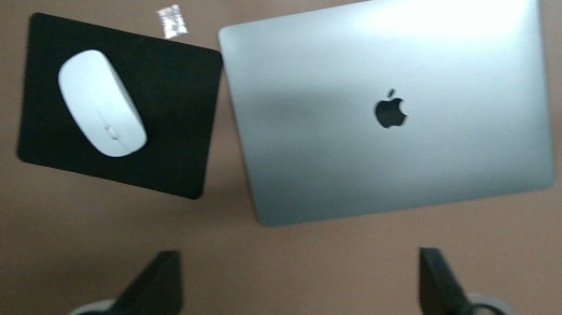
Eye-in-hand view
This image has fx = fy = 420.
Input: Is the mouse less or more of a hazard to an arm working on the right side of the view than to one on the left?
Output: less
Input: Would it be a mistake to say the mouse is smaller than the silver laptop?
Output: no
Input: To make the silver laptop's bounding box enclose the mouse as well, do you extend it on the left or right side?
Output: left
Input: Would a computed width ratio of the mouse over the silver laptop below one be a mistake?
Output: no
